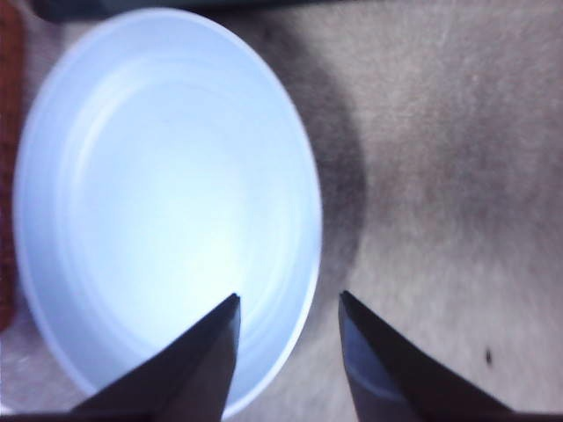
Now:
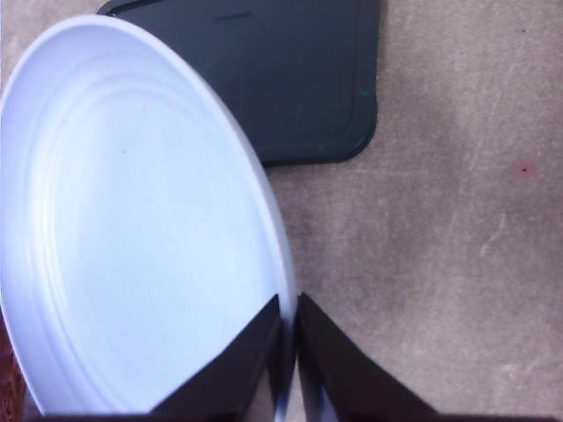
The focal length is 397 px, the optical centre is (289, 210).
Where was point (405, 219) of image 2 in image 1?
[506, 87]
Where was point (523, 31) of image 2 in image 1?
out of view
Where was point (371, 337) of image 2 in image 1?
[432, 252]
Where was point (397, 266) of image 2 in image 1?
[483, 159]
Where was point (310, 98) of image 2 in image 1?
out of view
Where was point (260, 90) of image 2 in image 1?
out of view
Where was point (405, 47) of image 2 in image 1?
out of view
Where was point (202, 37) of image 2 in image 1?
out of view
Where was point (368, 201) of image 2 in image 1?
[449, 58]
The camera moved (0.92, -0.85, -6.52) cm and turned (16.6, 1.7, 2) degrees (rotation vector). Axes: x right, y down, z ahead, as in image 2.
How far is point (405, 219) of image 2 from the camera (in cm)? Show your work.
In image 1: (506, 87)
Lens distortion: small
Without the rotation = (506, 87) rotated by (-16.6, -1.7, -2) degrees = (479, 200)
Disparity in x = 479 - 405 = 74 px
Pixels from centre = 479 - 289 = 190 px
Depth = (focal length × move right - pixels from centre × move ahead) / disparity = (397 × 0.92 - 190 × (-6.52)) / 74 = (365.24 - (-1238.8)) / 74 = 1604.04 / 74 = 21.7 cm
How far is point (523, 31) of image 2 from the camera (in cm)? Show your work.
In image 1: out of view, so can't triangulate
Estimated depth ≈ 21.1 cm
